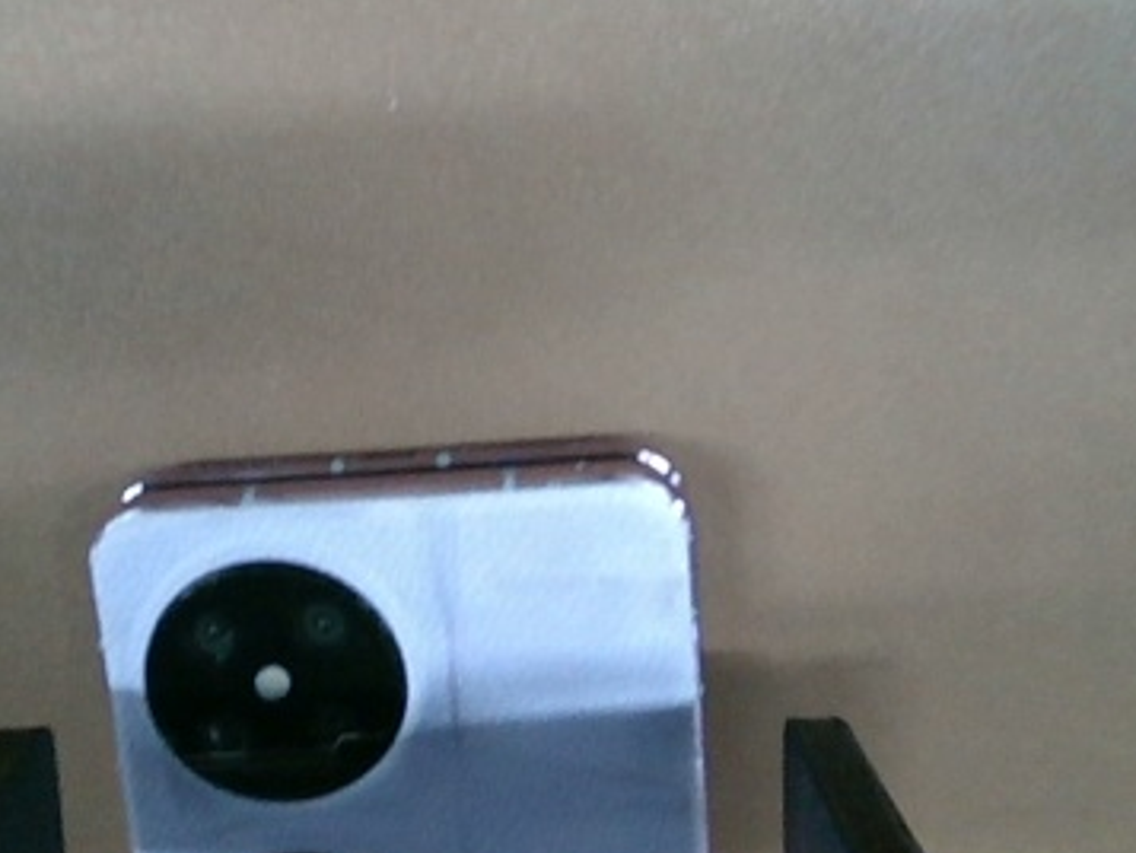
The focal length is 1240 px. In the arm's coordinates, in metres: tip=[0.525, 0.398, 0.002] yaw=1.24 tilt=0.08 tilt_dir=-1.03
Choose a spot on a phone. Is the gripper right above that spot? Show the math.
Phone: at (402, 787)
Where the gripper would land: (423, 743)
Error right in the picture: about 0.000 m
Error up in the picture: about 0.003 m
Picture right, in the arm's axes = (cos(yaw), sin(yaw)) = (cos(1.24), sin(1.24)) = (0.325, 0.946)
Picture up, in the arm's axes = (-sin(yaw), cos(yaw)) = (-0.946, 0.325)
Move = error right * picture right + error up * picture up = 0.000 * (0.325, 0.946) + 0.003 * (-0.946, 0.325) = (-0.003, 0.001) m
New position = tip + move = (0.525, 0.398) + (-0.003, 0.001) = (0.522, 0.399) m
Distance to move = sqrt((-0.003)^2 + 0.001^2) = 0.003 m
Lined up (within 0.02 m)? 0.003 < 0.02, so yes
